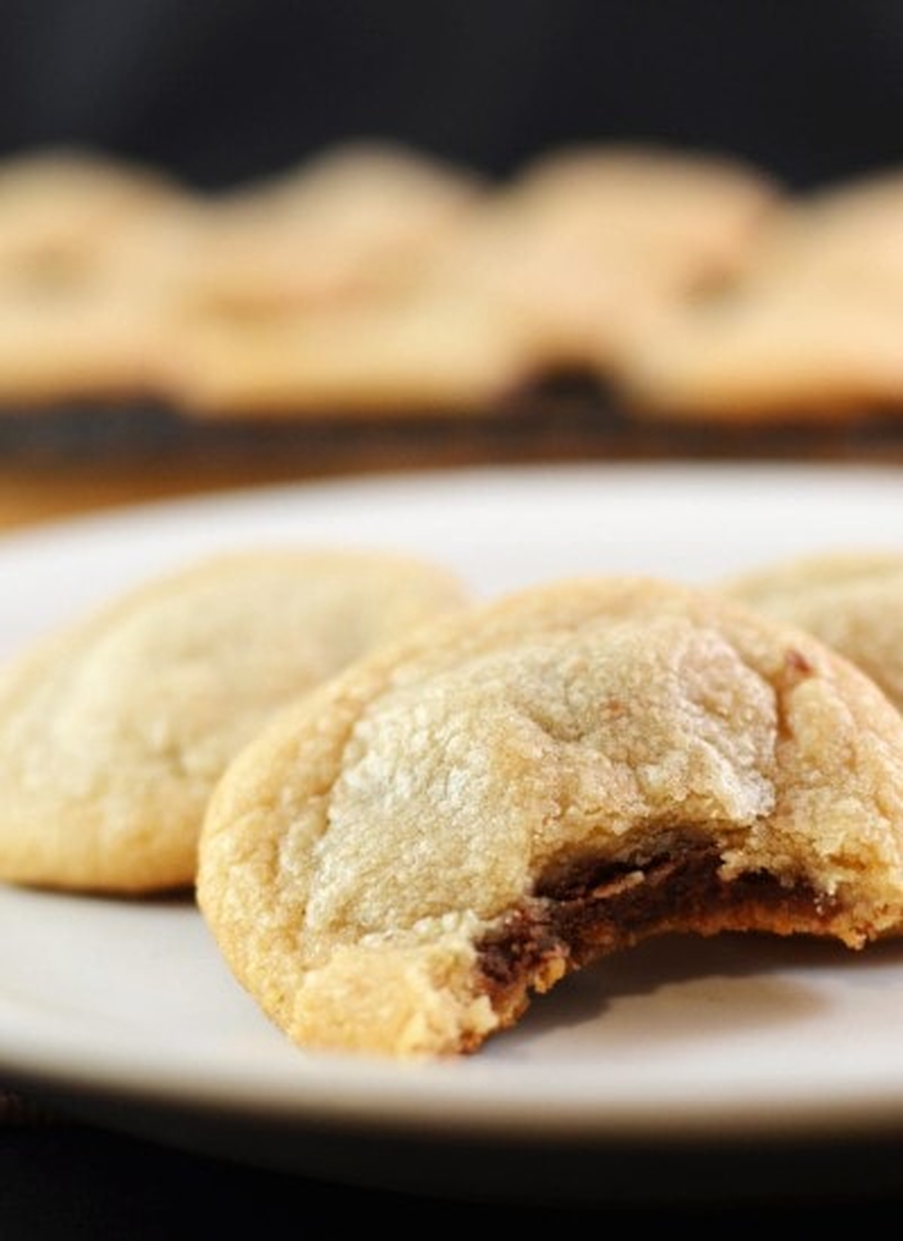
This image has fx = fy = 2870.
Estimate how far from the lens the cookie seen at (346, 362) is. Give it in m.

Around 0.55 metres

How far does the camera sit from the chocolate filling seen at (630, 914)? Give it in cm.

Around 31 centimetres

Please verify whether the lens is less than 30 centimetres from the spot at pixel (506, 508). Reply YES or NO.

NO

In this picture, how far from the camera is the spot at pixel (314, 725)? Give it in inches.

Around 12 inches

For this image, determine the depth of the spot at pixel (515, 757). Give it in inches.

Around 12 inches

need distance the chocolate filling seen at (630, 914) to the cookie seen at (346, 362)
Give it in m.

Around 0.26 metres

